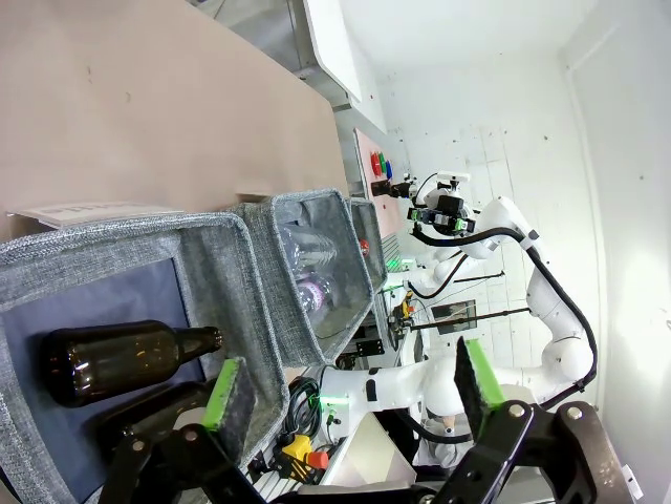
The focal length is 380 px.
The scene depth at pixel [517, 414] is 0.09 m.
Weighing pixel [517, 29] against pixel [576, 122] for camera distance, the nearer is pixel [517, 29].
Pixel [242, 327] and pixel [517, 414] sit about 0.34 m from each other.
Pixel [494, 288] appears at a camera distance of 3.50 m.
In this photo, of pixel [242, 327] and pixel [91, 352], the one closer to the camera is pixel [91, 352].
From where the picture was taken, pixel [537, 98] is about 3.09 m away.
A straight line from pixel [576, 122] to pixel [91, 352] would be 3.98 m long.
